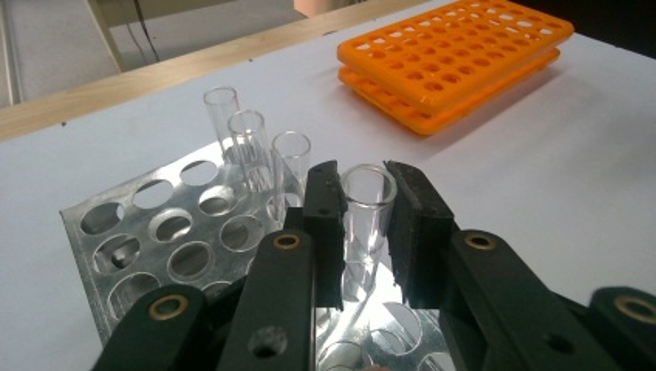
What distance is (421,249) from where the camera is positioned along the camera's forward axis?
0.081m

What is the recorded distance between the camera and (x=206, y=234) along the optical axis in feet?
0.476

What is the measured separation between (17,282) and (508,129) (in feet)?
1.294

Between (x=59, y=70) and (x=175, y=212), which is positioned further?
(x=59, y=70)

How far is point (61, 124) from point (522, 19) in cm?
48.7

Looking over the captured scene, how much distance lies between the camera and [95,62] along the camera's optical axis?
1.767 m

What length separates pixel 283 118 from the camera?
0.322 metres

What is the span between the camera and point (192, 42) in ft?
6.068

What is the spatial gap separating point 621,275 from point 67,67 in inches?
89.40

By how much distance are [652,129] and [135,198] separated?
43.3cm

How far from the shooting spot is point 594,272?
21.6cm

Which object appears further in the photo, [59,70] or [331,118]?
[59,70]

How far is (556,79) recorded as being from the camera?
1.234ft

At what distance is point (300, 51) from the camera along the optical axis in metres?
0.412

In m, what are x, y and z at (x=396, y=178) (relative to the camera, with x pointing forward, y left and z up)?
(0.098, -0.020, 0.002)

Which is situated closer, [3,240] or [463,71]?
[3,240]

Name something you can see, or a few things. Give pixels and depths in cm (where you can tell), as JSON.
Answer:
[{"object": "orange rack", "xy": [455, 59], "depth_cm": 30.5}, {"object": "metal rack", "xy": [146, 238], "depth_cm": 14.3}, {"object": "glass tube", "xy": [367, 212]}]

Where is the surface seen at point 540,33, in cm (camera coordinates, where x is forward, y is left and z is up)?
(34.6, -22.1, 15.9)
